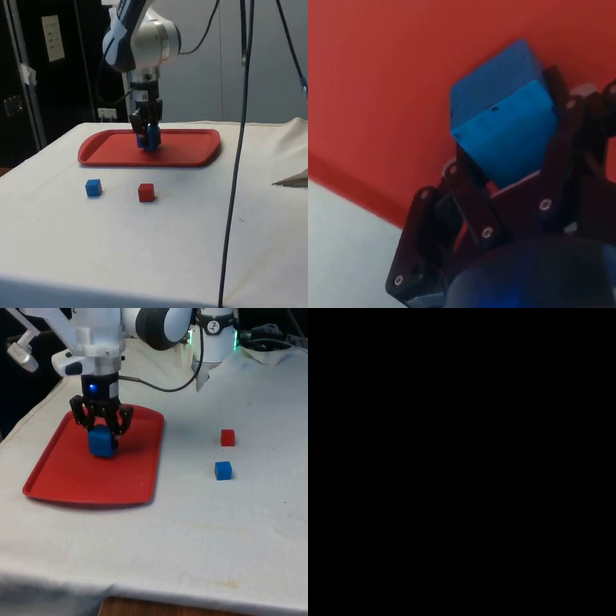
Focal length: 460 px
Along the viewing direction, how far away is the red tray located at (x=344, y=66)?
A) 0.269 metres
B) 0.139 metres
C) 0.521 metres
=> A) 0.269 metres
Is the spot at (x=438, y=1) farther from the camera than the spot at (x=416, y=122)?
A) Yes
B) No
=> B) No
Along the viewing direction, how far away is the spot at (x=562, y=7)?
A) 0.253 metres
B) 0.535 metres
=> A) 0.253 metres
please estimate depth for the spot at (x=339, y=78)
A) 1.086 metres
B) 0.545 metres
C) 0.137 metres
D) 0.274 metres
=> D) 0.274 metres
